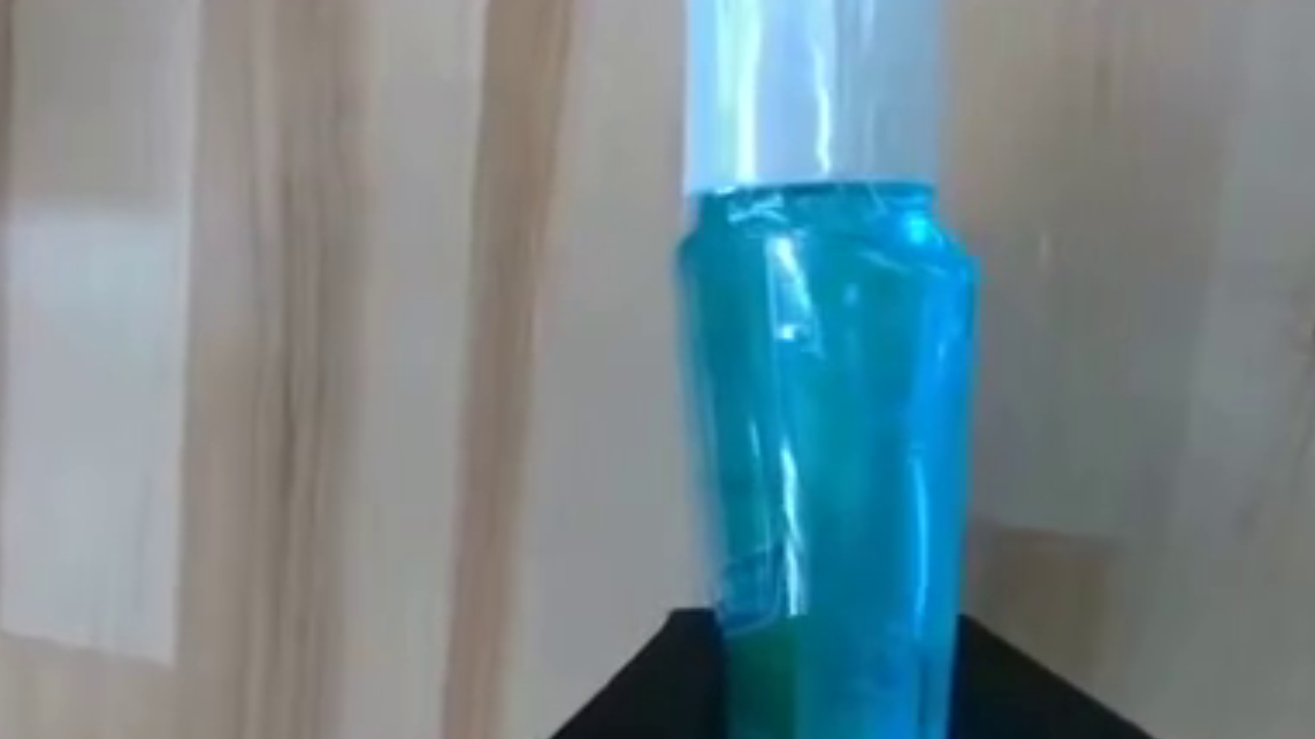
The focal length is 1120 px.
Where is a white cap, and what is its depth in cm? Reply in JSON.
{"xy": [812, 63], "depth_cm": 9.0}
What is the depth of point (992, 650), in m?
0.095
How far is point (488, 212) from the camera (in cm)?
13.8
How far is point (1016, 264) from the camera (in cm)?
12.0
